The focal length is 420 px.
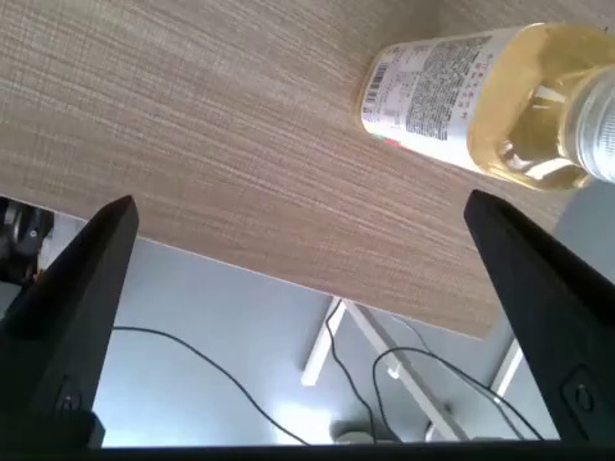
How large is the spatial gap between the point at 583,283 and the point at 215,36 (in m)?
0.226

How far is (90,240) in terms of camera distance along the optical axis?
9.7 centimetres

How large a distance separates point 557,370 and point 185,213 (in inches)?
8.77

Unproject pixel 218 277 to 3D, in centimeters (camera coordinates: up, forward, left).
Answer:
(-11.8, 104.6, 22.7)

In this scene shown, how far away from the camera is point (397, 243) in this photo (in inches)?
12.70

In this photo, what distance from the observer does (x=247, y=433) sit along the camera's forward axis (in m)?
1.223

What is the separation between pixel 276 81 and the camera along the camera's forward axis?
261 millimetres

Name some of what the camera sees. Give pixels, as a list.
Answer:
- yellow bottle [487, 104]

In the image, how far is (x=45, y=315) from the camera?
0.245ft

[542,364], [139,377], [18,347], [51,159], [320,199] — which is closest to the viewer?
[18,347]

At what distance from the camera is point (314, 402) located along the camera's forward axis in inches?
48.71

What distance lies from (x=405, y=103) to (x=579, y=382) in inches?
6.92

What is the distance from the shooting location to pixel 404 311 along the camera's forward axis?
1.135 feet

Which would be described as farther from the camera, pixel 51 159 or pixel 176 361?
pixel 176 361

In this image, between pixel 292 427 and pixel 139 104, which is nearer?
pixel 139 104

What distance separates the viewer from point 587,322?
0.269 ft

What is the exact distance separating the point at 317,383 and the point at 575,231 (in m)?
0.938

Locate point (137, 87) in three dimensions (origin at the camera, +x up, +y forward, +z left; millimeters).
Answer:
(84, 237, 100)
